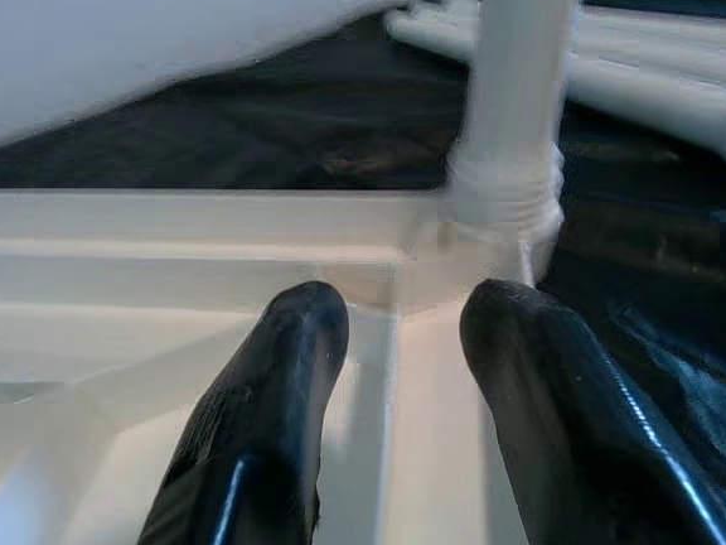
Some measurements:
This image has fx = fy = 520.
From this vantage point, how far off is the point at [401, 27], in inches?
20.8 inches
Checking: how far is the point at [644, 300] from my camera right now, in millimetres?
231 millimetres
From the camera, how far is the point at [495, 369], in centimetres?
8.7 centimetres
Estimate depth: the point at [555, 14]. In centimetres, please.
17.9 centimetres
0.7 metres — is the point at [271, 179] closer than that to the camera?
Yes
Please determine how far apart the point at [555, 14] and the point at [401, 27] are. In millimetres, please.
387 millimetres
